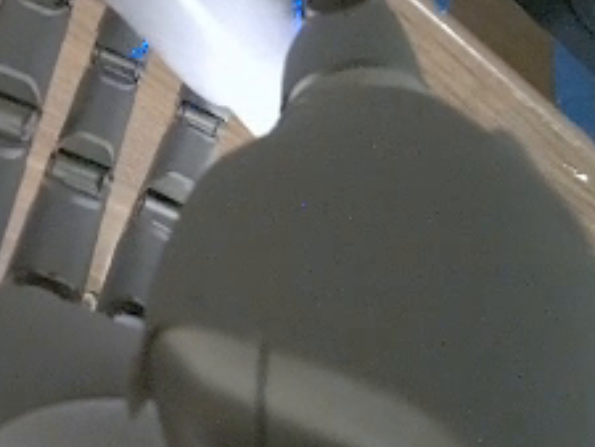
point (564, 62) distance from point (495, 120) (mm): 30
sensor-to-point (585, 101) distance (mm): 219
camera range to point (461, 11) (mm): 176
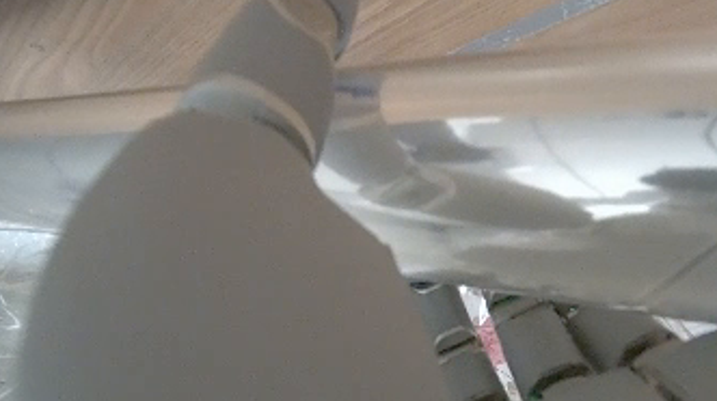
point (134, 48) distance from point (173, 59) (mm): 26
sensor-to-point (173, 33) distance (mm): 377
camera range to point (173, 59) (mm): 409
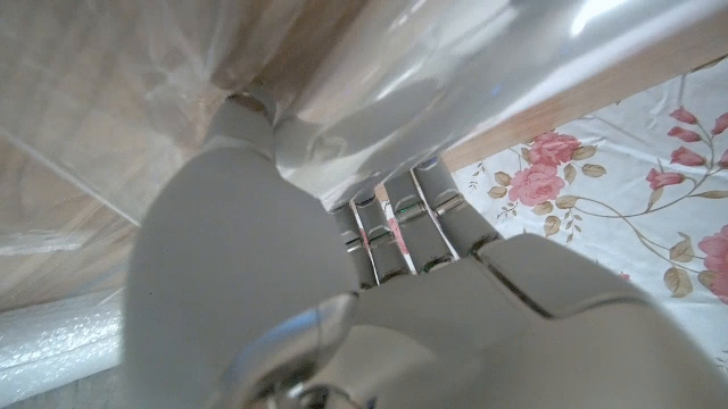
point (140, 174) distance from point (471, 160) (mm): 369
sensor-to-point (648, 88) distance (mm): 298
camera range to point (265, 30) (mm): 92
